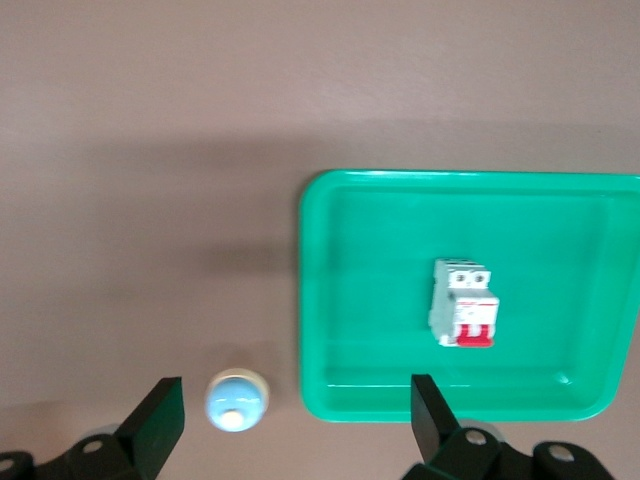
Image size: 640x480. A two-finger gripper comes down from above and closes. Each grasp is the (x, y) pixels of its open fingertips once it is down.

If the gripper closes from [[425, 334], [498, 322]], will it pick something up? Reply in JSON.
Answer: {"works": true}

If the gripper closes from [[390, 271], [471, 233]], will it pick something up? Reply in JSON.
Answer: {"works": false, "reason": "misses"}

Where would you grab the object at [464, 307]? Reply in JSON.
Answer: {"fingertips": [[430, 306], [499, 310]]}

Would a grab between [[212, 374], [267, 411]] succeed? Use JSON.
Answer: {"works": true}

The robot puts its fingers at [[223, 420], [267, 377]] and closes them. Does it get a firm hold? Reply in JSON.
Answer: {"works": true}

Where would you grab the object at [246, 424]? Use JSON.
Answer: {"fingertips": [[199, 385], [275, 403]]}

